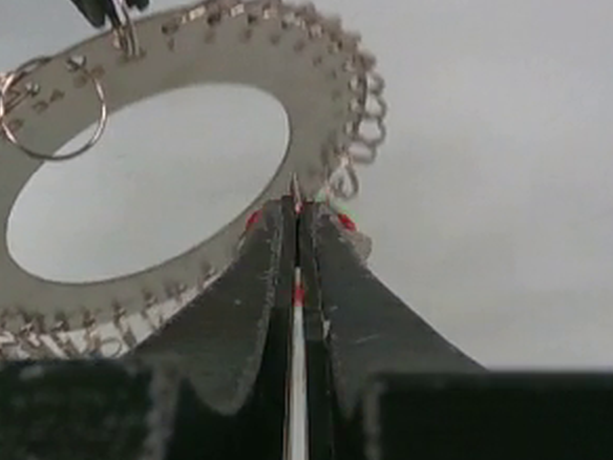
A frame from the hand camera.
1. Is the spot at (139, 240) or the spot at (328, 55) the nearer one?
The spot at (328, 55), by the look of it.
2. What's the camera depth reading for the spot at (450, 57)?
It's about 54.8 cm away.
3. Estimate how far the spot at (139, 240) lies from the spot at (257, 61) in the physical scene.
It comes to 26.0 cm.
